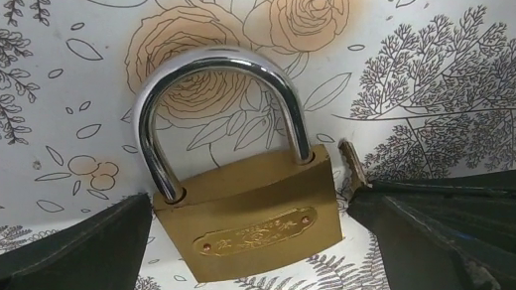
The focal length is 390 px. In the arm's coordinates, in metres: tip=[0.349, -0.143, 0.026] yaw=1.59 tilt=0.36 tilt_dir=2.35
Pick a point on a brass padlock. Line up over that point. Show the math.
Brass padlock: at (258, 214)
Spot straight below the gripper: (261, 204)
Gap right in the picture ~ -0.002 m
Gap up in the picture ~ 0.000 m
Picture right, in the arm's axes = (cos(yaw), sin(yaw)) = (cos(1.59), sin(1.59)) = (-0.019, 1.000)
Picture up, in the arm's axes = (-sin(yaw), cos(yaw)) = (-1.000, -0.019)
Move = gap right * picture right + gap up * picture up = -0.002 * (-0.019, 1.000) + 0.000 * (-1.000, -0.019) = (0.000, -0.002) m
New position = tip + move = (0.349, -0.143) + (0.000, -0.002) = (0.349, -0.145) m
Distance to move = sqrt(0.000**2 + (-0.002)**2) = 0.002 m
Lined up before the move (within 0.02 m)? 0.002 < 0.02, so yes
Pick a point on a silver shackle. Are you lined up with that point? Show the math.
Silver shackle: at (229, 59)
Spot straight below the gripper: (261, 204)
Gap right in the picture ~ -0.009 m
Gap up in the picture ~ 0.059 m
Picture right, in the arm's axes = (cos(yaw), sin(yaw)) = (cos(1.59), sin(1.59)) = (-0.019, 1.000)
Picture up, in the arm's axes = (-sin(yaw), cos(yaw)) = (-1.000, -0.019)
Move = gap right * picture right + gap up * picture up = -0.009 * (-0.019, 1.000) + 0.059 * (-1.000, -0.019) = (-0.059, -0.010) m
New position = tip + move = (0.349, -0.143) + (-0.059, -0.010) = (0.290, -0.153) m
Distance to move = sqrt((-0.059)**2 + (-0.010)**2) = 0.060 m
Lined up (within 0.02 m)? 0.060 >= 0.02, so no
